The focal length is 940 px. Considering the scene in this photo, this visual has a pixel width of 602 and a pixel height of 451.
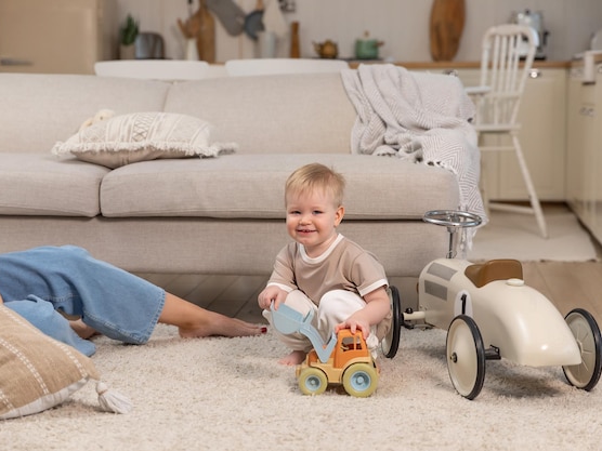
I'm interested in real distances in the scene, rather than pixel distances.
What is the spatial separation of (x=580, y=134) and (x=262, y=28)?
2619mm

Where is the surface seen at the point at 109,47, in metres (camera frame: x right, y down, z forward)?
(-1.35, -1.26, 6.65)

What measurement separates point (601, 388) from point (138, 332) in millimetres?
1094

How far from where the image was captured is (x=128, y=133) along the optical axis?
9.72 ft

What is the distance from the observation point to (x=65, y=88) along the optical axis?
3.60 meters

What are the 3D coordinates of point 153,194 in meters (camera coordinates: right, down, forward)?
(-0.42, -0.09, 2.72)

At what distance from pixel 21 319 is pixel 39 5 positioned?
191 inches

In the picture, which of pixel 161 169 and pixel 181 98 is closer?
pixel 161 169

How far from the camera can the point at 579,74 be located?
5114 mm

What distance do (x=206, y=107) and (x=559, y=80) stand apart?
3.03 meters

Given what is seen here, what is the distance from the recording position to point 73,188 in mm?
2739

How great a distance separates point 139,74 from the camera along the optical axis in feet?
14.8

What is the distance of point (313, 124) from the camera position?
3418 mm

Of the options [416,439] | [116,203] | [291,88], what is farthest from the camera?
[291,88]

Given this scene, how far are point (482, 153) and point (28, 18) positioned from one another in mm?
3134

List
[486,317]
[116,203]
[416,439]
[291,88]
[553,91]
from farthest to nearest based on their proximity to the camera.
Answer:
[553,91]
[291,88]
[116,203]
[486,317]
[416,439]

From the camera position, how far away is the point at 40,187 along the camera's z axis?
9.02ft

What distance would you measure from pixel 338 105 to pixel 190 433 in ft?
6.42

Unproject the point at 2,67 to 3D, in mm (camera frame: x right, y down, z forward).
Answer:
(-2002, -1061, 6354)

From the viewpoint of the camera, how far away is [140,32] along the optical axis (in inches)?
269

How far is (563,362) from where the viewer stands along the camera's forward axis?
1.88 metres

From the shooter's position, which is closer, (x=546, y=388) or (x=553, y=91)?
(x=546, y=388)

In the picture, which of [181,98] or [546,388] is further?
[181,98]
